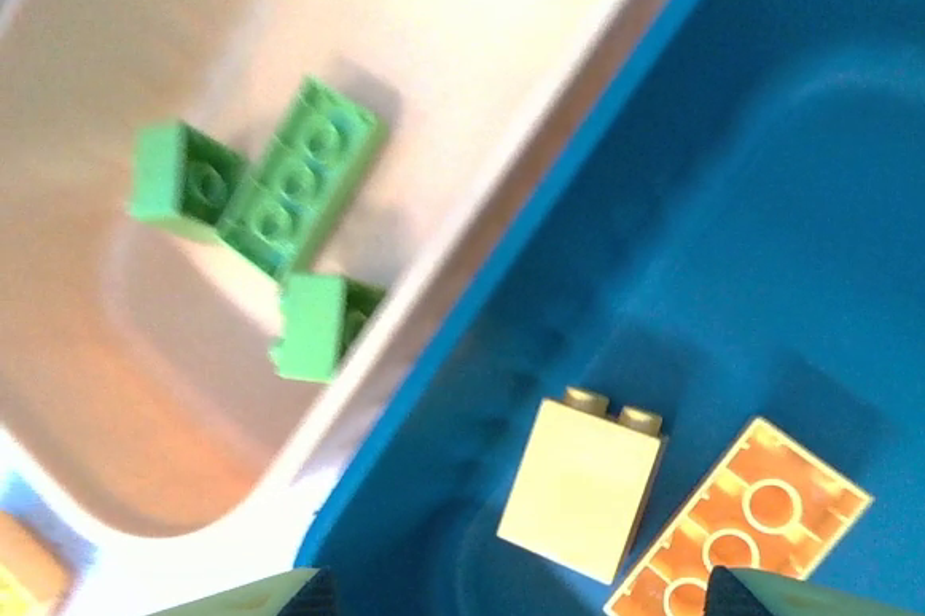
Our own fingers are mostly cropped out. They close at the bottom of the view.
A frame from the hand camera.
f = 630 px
> Should the arm shift up or down, in the image from its camera, to be aimed at the teal tub near (828,218)?
Per the wrist feed, pointing the jaws at the teal tub near (828,218) needs a move up.
> Along the gripper's pointing direction, how far is the fingertip plane from the orange tub near (161,393) (cm)? No need to be exact.
The remaining forward travel before the fingers are even with the orange tub near (161,393) is 13cm.
> Are the gripper fingertips closer than 3cm to the yellow brick near (581,489)? Return a boolean.
False
> Estimate how far the orange brick near (741,543) sits to the left or right of the gripper tips. Measure in cm. No need to be exact.
The TCP must translate sideways to align with the orange brick near (741,543), by 5cm to the right.
